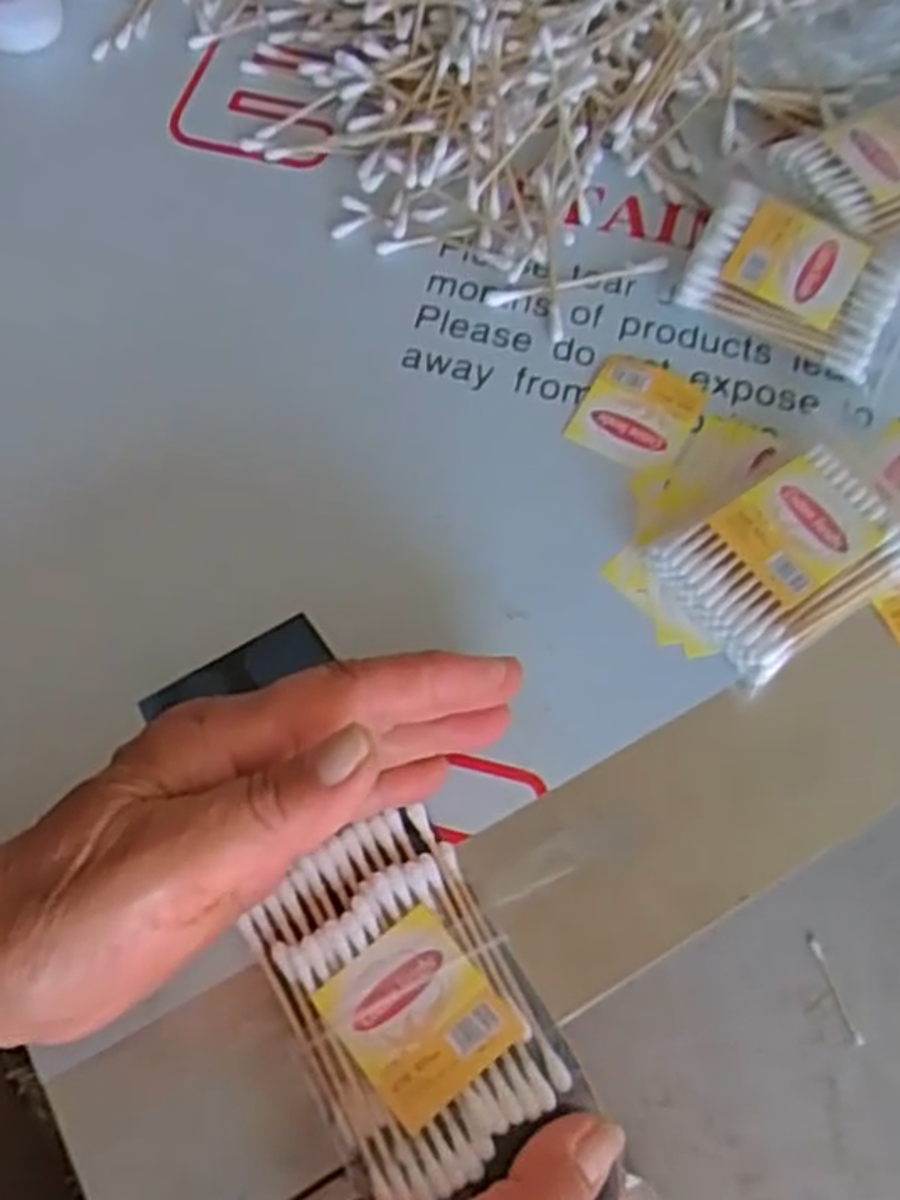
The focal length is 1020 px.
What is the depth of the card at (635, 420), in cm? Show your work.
Endpoints: (585, 391), (686, 441)
Physical size: about 4.1 cm
Apparent size = sqrt((686 - 585)^2 + (441 - 391)^2) = 113 px
Depth = focal length * physical size / apparent size = 1020 * 4.1 / 113 = 37.0 cm
